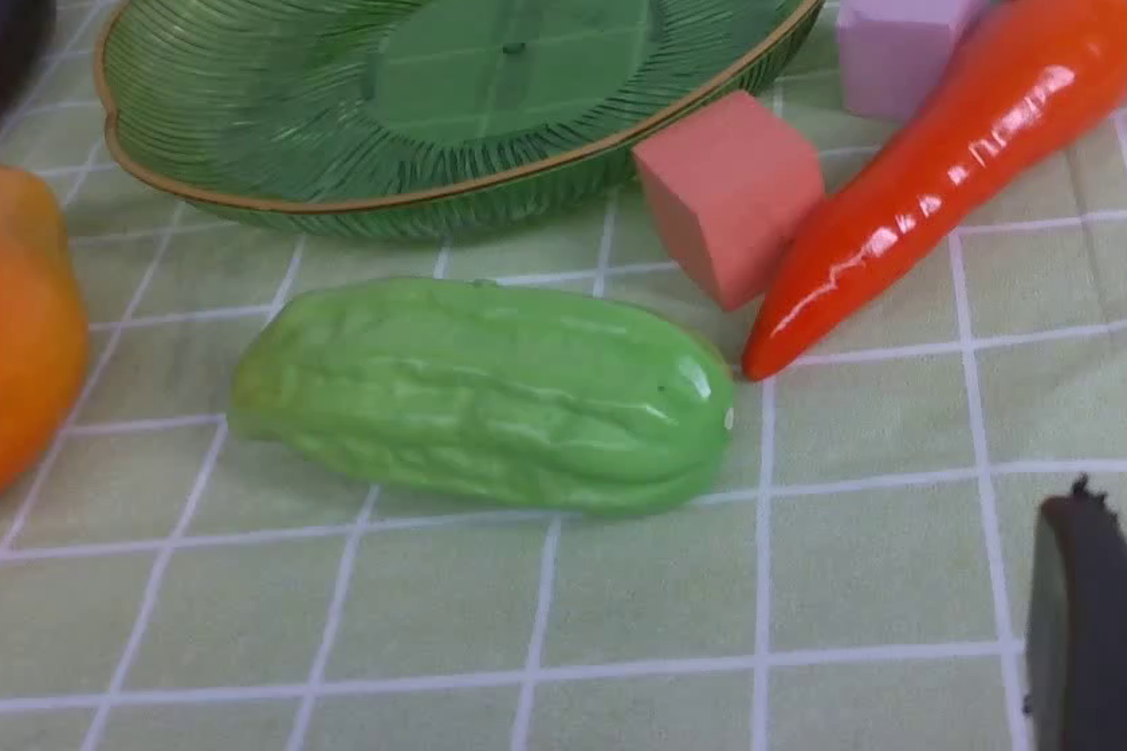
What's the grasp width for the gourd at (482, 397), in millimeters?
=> 47 mm
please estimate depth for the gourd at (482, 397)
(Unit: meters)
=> 0.252 m
